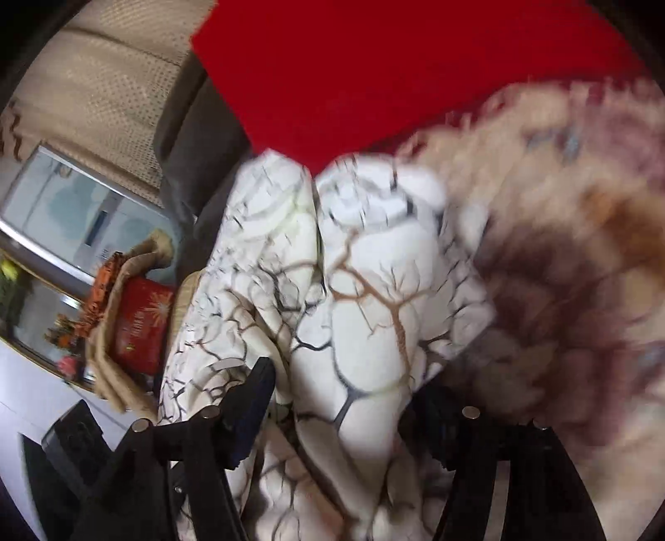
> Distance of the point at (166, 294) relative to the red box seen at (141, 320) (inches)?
4.9 inches
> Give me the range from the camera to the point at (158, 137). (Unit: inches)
21.4 inches
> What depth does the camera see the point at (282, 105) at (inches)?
12.7 inches
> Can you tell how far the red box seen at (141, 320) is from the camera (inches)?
23.7 inches
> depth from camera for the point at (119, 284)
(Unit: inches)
21.4 inches
